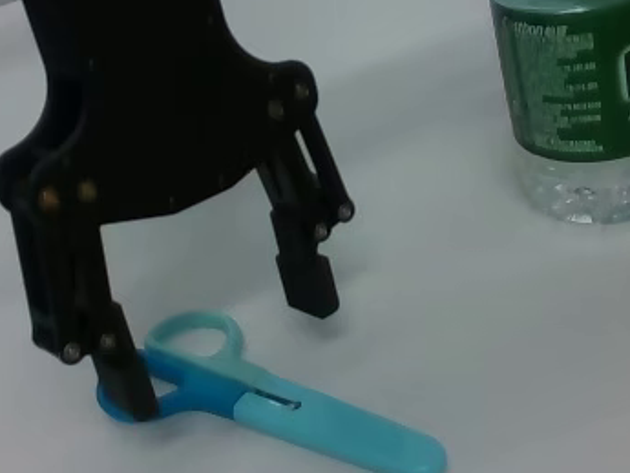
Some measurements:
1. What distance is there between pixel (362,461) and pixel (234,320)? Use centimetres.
9.0cm
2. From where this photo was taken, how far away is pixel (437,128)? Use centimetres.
45.5cm
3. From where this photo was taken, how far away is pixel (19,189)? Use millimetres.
270mm
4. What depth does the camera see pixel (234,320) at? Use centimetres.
38.2cm
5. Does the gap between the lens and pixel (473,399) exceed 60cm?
no
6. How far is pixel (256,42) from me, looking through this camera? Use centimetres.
57.4cm
